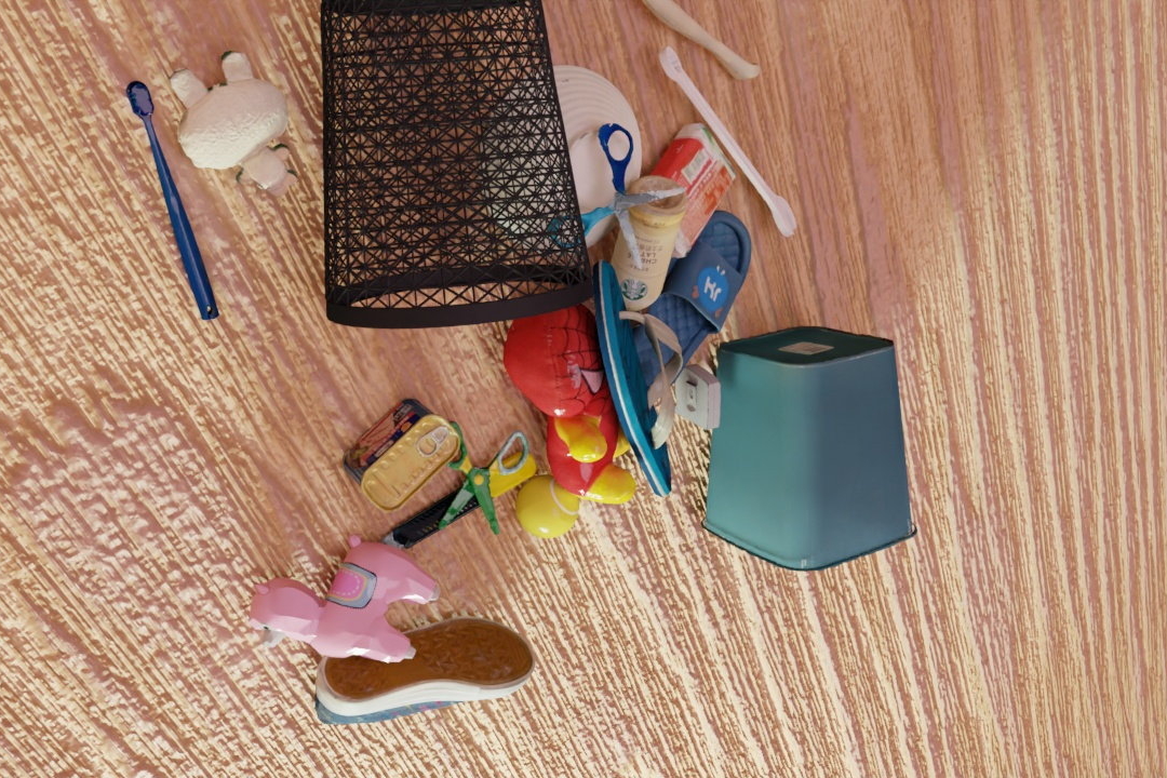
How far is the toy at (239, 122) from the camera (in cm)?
76.4
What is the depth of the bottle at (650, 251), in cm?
95.3
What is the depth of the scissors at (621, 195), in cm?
86.9
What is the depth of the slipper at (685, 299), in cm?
104.2
